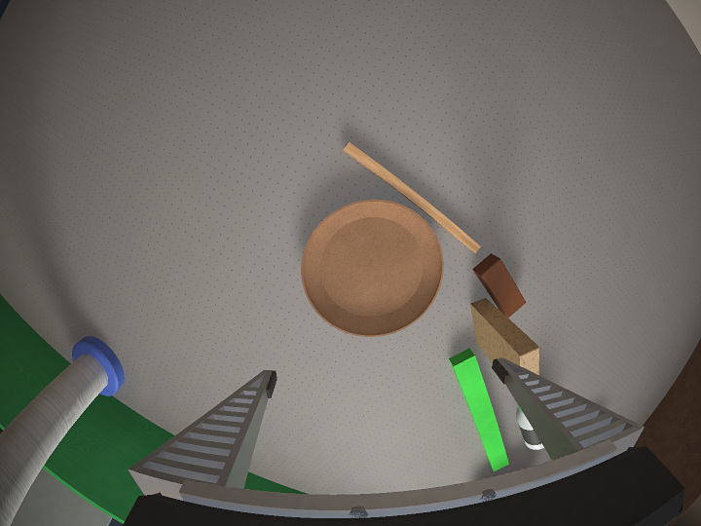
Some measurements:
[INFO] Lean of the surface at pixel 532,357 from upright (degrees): 89
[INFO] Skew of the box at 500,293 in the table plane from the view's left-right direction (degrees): 50
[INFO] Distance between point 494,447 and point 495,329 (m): 0.249
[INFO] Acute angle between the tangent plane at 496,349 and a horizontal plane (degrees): 90
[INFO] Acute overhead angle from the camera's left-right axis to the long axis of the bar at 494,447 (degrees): 63
